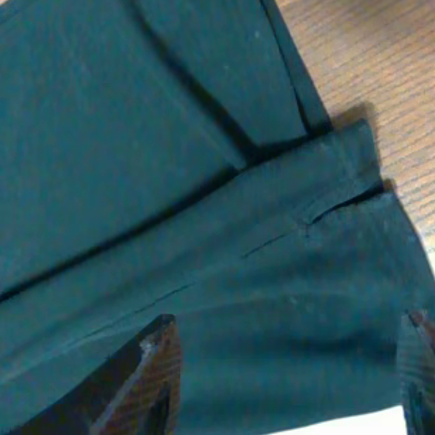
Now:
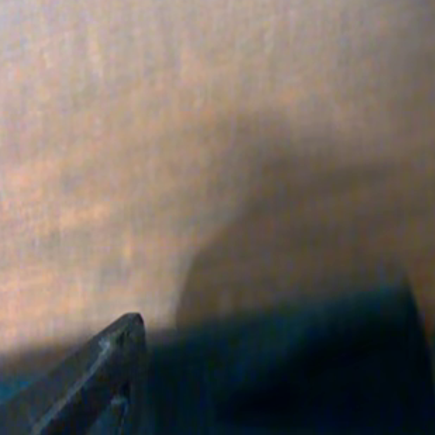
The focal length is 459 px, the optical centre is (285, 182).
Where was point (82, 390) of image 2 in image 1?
on the gripper
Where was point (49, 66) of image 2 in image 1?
out of view
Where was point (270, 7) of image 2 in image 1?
out of view
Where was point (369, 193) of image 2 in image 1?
out of view
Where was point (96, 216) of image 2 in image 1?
out of view
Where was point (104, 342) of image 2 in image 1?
on the gripper
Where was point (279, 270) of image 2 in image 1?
out of view
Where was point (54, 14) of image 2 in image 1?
out of view
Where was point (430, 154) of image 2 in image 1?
out of view
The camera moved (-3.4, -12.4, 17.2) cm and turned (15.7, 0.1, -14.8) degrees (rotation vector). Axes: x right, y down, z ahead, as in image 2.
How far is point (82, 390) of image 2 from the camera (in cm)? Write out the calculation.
Match in image 1: it moves with the camera, so can't triangulate
Depth by eye ≈ 6.7 cm
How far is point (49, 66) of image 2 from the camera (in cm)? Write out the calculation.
Match in image 1: out of view, so can't triangulate
Depth by eye ≈ 13.8 cm
